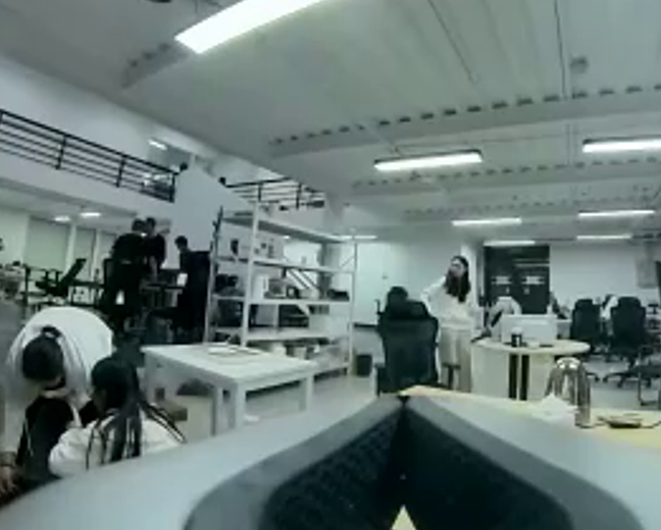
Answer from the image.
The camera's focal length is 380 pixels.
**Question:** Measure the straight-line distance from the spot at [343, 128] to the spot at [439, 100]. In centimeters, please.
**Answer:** ~115.2 centimeters

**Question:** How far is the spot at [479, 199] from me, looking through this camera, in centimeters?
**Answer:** Roughly 505.6 centimeters.

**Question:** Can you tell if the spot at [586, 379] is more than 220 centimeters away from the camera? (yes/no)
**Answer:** No

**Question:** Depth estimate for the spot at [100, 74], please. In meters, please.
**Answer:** Approximately 2.895 meters.

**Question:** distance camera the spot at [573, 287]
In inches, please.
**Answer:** The spot at [573, 287] sits about 195.0 inches away.

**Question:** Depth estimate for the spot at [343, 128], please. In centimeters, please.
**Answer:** About 384.5 centimeters.

